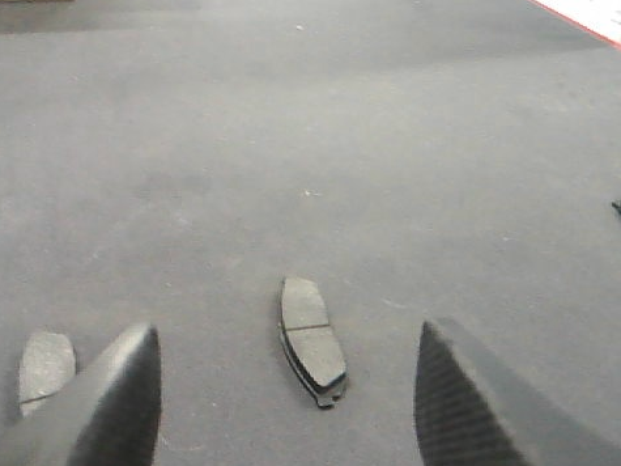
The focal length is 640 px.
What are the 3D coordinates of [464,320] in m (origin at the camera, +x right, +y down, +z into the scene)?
(0.115, 0.065, 0.491)

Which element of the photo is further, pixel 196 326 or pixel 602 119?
pixel 602 119

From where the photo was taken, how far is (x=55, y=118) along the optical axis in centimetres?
65.6

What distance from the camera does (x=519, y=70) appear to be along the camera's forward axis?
88.3 centimetres

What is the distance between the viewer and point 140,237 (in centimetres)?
52.2

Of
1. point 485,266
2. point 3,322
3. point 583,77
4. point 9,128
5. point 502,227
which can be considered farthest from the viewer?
point 583,77

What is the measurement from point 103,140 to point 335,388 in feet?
1.173

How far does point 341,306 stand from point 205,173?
0.203m

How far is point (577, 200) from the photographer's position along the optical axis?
635mm

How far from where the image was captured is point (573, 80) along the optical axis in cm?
87.1

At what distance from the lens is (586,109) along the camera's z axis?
2.644ft

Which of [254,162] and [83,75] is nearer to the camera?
[254,162]

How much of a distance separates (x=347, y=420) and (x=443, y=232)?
22.2 cm

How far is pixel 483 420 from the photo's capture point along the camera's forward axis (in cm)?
9.3

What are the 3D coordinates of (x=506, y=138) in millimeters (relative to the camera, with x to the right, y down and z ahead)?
(218, -106, 724)

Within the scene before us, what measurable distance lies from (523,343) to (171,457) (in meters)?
0.259

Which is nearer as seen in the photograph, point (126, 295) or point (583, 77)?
point (126, 295)

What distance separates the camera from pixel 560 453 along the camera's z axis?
0.081 meters

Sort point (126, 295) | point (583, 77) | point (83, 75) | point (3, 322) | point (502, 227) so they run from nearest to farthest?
point (3, 322), point (126, 295), point (502, 227), point (83, 75), point (583, 77)

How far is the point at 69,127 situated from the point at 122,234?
0.611 feet

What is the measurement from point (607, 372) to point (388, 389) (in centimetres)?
15.9

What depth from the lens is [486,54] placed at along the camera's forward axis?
3.007ft

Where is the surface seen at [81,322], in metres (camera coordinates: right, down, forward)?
(-0.158, 0.062, 0.446)
